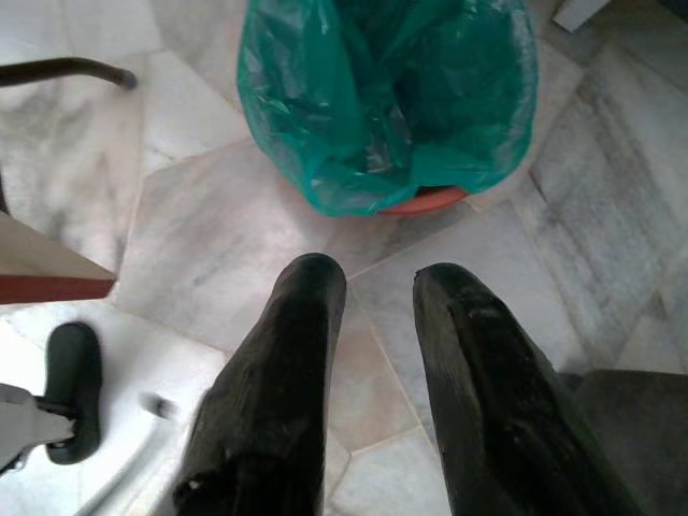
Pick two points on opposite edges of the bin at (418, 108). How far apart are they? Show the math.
True span ≈ 26.9 cm
Endpoints: (242, 108), (535, 108)
Span in pixels = 535 − 242 = 293 px
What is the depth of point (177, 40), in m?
0.640
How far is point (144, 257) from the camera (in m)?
0.631
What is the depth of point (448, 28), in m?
0.447
